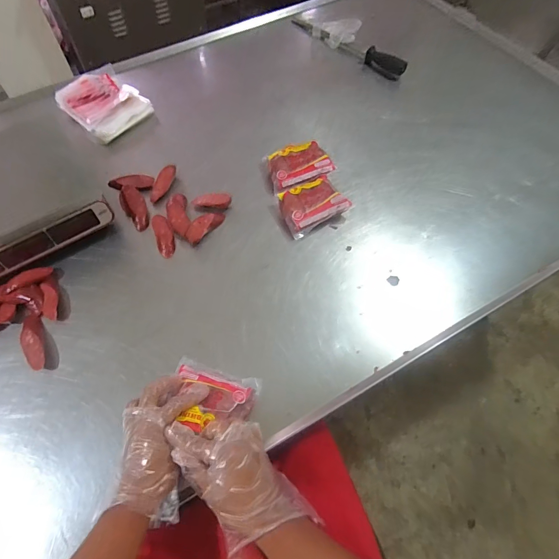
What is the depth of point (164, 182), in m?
0.777
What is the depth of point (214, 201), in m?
0.752
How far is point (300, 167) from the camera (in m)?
0.767
